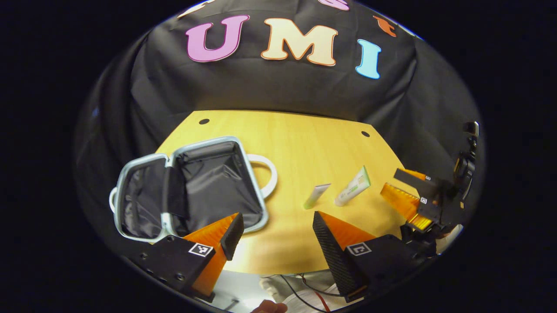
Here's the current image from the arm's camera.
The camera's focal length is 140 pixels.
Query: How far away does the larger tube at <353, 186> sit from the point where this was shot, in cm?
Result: 28.9
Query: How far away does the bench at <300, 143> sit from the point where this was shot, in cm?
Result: 53.9
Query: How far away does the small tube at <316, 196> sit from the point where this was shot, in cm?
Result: 29.2
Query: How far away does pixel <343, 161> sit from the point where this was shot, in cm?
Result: 49.1
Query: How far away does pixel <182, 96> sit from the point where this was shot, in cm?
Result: 56.1
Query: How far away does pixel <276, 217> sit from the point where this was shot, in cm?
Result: 31.7
